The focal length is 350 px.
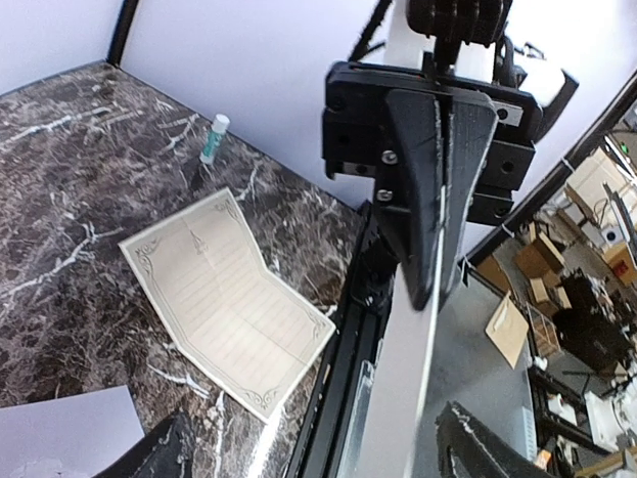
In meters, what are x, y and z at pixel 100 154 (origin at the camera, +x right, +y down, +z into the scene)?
(-0.339, -0.133, 0.465)

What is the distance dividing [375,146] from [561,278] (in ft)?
12.78

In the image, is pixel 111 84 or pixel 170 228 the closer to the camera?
pixel 170 228

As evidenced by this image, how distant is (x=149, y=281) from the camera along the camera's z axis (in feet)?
1.08

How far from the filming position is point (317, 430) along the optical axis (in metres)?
0.36

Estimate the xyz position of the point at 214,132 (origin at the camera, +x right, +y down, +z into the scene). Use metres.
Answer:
(-0.172, -0.176, 0.545)

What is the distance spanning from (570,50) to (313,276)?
645 millimetres

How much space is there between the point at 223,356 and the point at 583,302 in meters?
3.62

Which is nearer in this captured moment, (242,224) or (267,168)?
(242,224)

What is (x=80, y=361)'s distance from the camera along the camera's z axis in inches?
10.88

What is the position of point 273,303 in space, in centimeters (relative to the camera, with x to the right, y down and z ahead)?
(-5.9, 8.5, 45.5)

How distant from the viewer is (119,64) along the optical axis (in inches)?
28.32

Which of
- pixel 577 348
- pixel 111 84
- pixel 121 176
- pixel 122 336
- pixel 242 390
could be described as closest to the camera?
pixel 122 336

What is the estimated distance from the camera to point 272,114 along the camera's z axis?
2.366 ft

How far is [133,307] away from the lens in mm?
349

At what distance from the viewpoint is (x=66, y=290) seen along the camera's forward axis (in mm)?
313

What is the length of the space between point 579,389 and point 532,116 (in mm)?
3504

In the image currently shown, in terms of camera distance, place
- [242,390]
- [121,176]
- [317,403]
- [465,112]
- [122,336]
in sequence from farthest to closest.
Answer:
[121,176] → [317,403] → [242,390] → [122,336] → [465,112]

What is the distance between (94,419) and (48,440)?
52 mm

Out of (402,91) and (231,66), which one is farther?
(231,66)

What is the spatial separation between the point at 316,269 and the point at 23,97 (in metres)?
0.62

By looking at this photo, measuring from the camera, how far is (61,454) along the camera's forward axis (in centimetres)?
20.9

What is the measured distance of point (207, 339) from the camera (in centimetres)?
37.1
